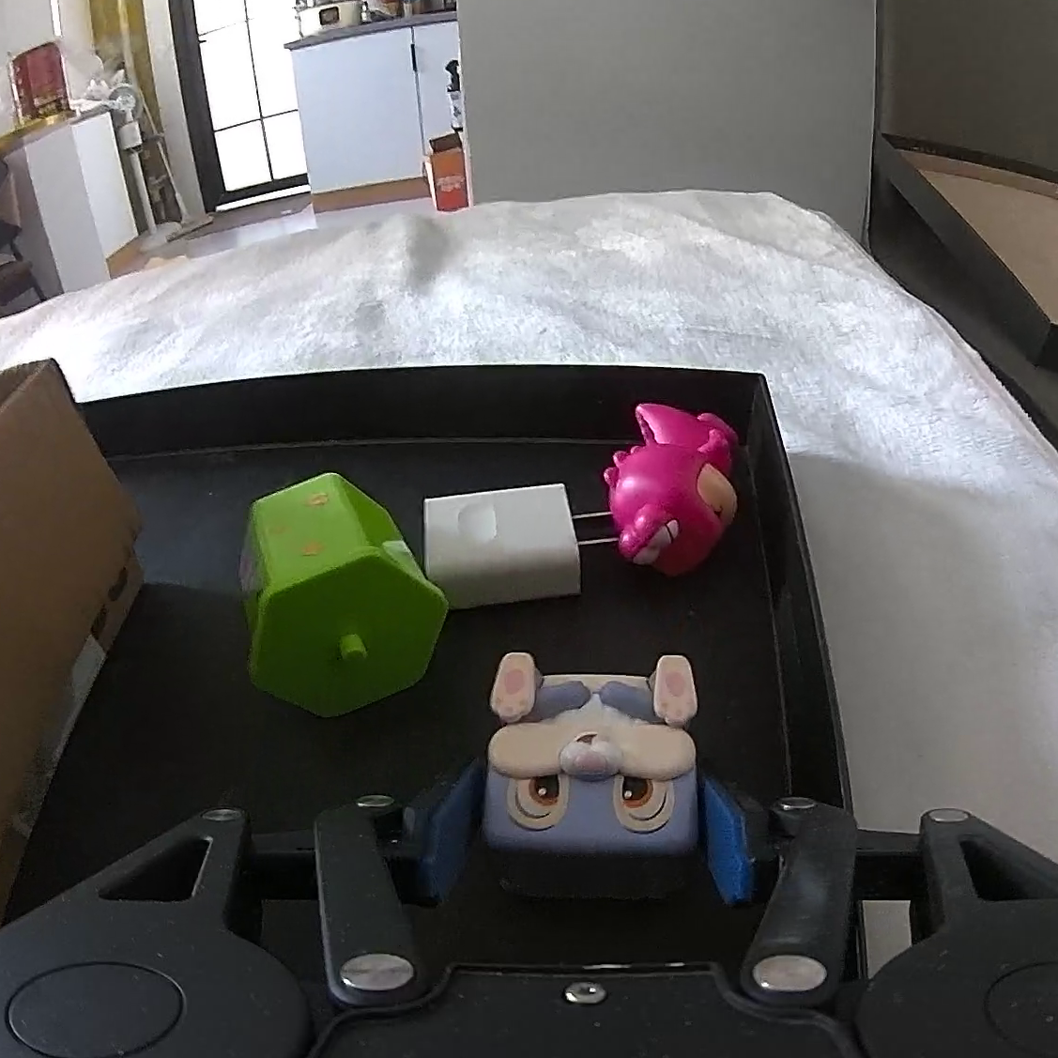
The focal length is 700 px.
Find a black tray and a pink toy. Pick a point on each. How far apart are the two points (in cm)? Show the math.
Black tray: at (177, 736), depth ~ 17.0 cm
Pink toy: at (672, 502), depth ~ 18.9 cm
Difference in the image plane ~ 15.3 cm
Depth difference = 18.9 - 17.0 = 1.9 cm
Distance = sqrt(difference in the image plane**2 + depth difference**2) = sqrt(15.3**2 + 1.9**2) = 15.4 cm
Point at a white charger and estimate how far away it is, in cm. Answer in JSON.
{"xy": [500, 545], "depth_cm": 19.1}
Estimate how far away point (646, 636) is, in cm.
19.1
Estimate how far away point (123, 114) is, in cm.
180.8
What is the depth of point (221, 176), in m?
2.349
